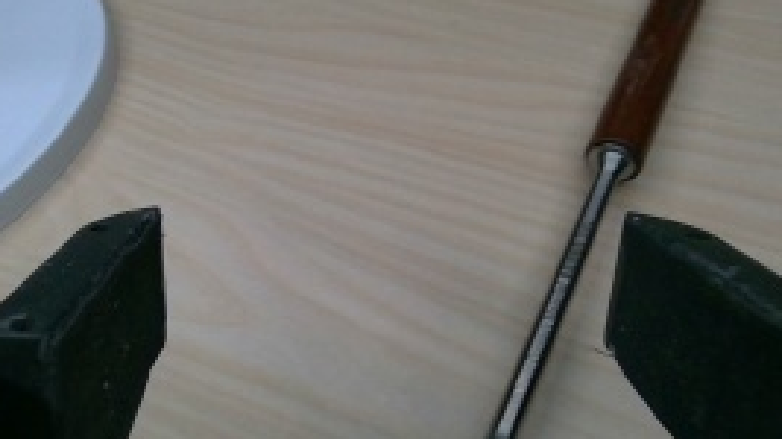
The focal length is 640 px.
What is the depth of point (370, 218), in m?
0.201
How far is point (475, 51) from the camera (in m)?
0.246
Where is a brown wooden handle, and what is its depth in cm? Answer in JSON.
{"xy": [628, 118], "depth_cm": 19.2}
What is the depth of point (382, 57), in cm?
24.8
